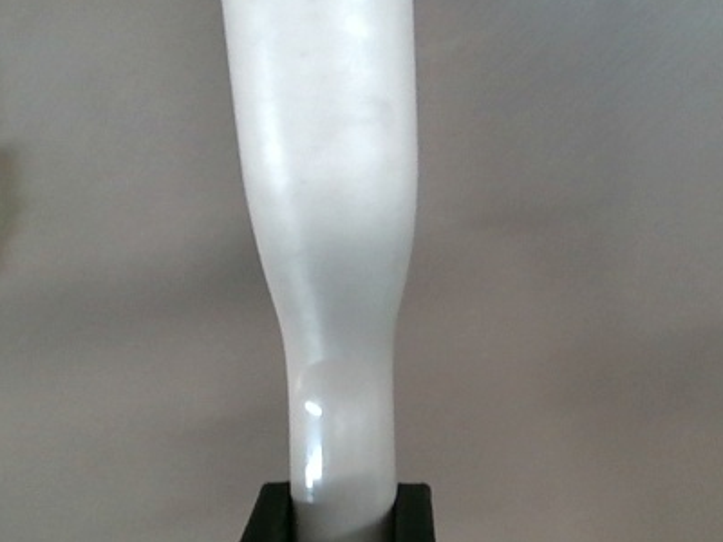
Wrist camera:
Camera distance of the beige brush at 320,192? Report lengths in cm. The beige brush at 320,192 sits about 14.8 centimetres away.
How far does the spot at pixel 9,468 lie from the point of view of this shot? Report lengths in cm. That's 28.4 centimetres.
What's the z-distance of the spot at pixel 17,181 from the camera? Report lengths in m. Estimated at 0.254 metres.
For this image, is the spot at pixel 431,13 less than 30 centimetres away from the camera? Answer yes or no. Yes
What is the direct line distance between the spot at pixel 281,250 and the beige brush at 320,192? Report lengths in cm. Approximately 1.6 centimetres.
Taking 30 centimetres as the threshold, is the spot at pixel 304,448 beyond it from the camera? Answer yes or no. No
